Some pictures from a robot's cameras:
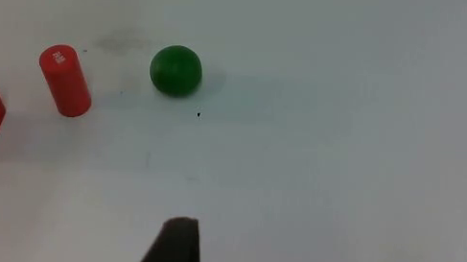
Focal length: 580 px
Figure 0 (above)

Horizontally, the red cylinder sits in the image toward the left.
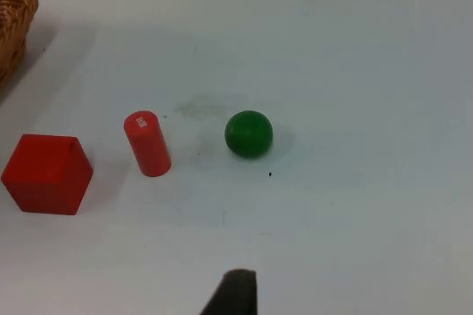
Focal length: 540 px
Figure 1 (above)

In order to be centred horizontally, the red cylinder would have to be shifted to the right.
